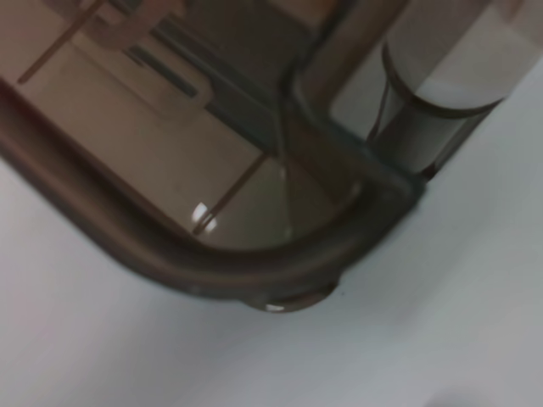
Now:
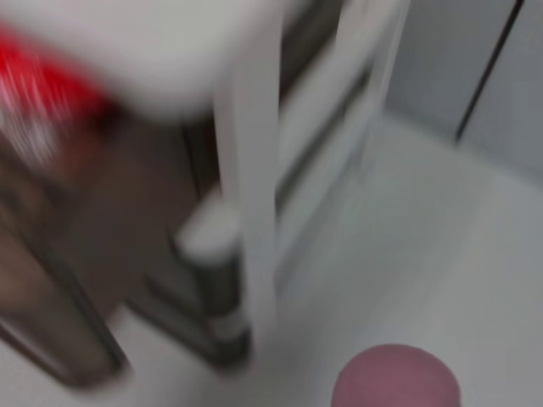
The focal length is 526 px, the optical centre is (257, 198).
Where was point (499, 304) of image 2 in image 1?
out of view
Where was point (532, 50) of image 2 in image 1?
out of view
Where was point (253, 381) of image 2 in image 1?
[403, 257]
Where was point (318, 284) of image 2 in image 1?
[502, 147]
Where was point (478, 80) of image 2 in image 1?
out of view
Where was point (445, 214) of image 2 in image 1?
out of view
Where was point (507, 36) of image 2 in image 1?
out of view
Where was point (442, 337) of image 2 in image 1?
out of view
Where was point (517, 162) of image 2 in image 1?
out of view
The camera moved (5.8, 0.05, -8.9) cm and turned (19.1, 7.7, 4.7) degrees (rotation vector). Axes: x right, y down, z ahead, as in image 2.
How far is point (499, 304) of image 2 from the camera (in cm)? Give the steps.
Same point in image 1: out of view, so can't triangulate
Depth by eye ~ 43.5 cm
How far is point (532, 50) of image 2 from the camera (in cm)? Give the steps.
Same point in image 1: out of view, so can't triangulate
Depth by eye ~ 40.5 cm
